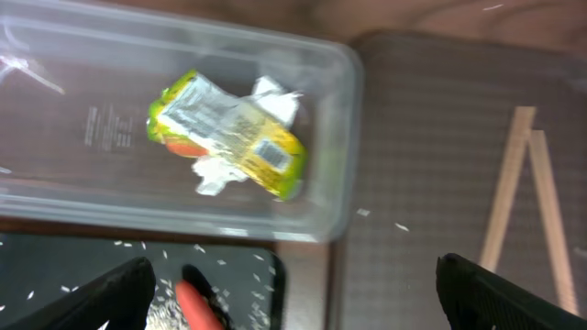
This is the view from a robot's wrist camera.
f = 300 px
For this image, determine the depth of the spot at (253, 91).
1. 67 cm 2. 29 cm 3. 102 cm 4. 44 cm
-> 2
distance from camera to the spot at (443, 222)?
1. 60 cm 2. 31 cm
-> 2
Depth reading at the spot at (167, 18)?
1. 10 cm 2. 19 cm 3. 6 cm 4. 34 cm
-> 2
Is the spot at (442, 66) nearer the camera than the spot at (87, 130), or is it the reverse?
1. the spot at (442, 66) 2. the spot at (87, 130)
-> 2
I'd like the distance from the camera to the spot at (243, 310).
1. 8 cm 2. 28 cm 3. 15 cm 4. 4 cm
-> 2
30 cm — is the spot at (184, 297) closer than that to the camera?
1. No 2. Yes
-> 2
